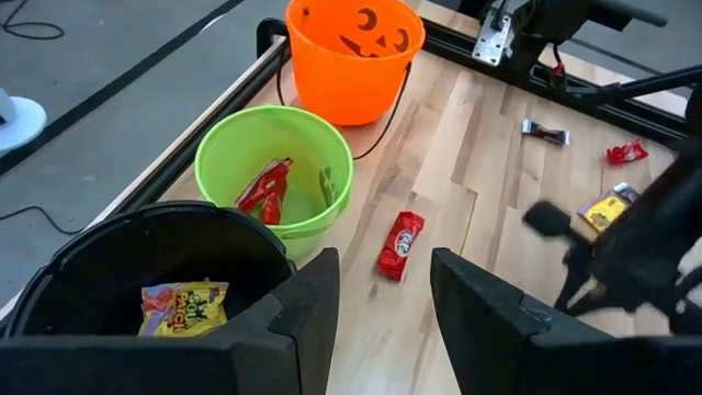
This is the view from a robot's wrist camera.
end effector line-up move for the yellow packet seen at column 180, row 304 ... left: 17.1 centimeters / down: 14.5 centimeters
end effector line-up move for the black bucket seen at column 121, row 264 ... left: 20.0 centimeters / down: 9.1 centimeters
the black bucket seen at column 121, row 264 forward offset from the fingertips along the gripper's pointing direction ... 15.4 centimeters
the red KitKat bar seen at column 400, row 243 lateral position vs fingertips ... right: 4.4 centimeters
TCP advance needed to reach the red KitKat bar seen at column 400, row 243 ... 28.1 centimeters
